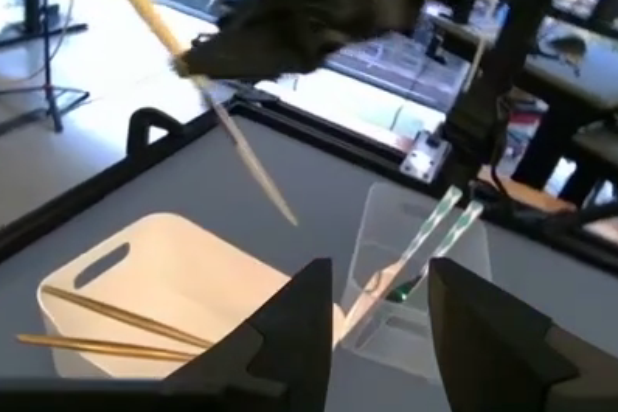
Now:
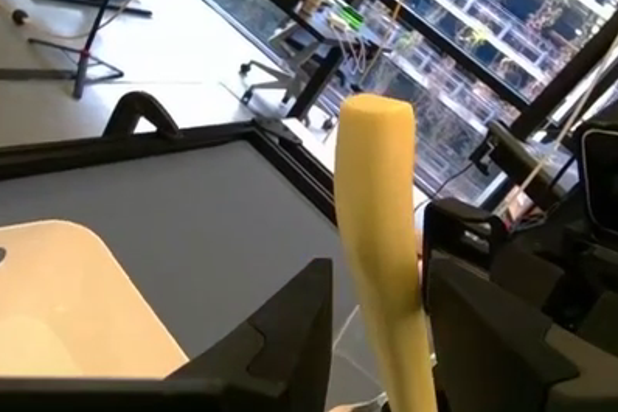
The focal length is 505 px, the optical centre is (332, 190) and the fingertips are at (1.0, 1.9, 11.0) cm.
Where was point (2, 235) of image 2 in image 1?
[123, 235]
